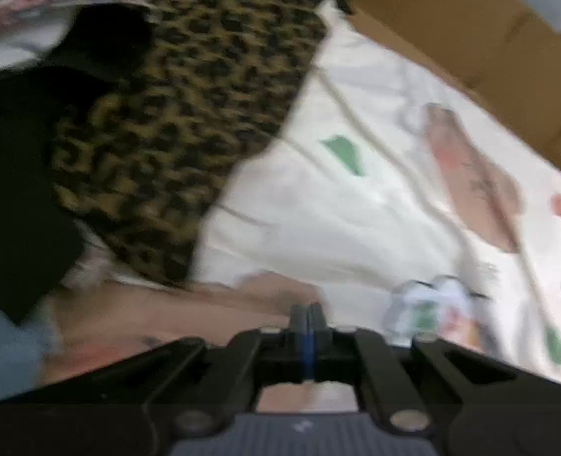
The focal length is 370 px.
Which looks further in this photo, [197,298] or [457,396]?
[197,298]

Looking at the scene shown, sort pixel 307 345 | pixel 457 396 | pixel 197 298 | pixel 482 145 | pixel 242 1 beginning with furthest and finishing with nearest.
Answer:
pixel 482 145, pixel 242 1, pixel 197 298, pixel 307 345, pixel 457 396

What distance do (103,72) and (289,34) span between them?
23.5cm

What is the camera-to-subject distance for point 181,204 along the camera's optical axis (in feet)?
0.862

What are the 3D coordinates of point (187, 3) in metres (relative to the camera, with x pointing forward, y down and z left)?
(0.293, -0.210, 0.090)

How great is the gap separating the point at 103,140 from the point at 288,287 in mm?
183

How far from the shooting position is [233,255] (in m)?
0.300

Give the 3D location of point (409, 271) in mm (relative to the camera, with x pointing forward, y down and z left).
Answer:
(348, 43, -127)

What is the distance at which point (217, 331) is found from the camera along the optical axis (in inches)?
10.35

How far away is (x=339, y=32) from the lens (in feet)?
1.618

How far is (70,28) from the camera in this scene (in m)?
0.188

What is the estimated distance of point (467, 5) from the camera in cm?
52.9

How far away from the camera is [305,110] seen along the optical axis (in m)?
0.399

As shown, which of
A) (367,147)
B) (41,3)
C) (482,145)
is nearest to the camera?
(41,3)

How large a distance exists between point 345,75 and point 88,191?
36.0cm

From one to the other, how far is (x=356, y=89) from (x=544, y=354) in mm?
419

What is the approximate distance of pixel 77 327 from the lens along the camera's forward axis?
9.02 inches

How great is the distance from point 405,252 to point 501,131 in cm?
37.4

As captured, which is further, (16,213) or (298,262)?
(298,262)

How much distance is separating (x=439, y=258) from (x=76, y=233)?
1.115ft

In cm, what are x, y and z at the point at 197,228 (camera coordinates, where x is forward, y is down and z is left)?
(26.6, 0.0, 6.1)

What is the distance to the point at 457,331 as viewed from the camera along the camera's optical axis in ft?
1.083

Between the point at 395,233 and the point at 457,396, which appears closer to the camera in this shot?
the point at 457,396
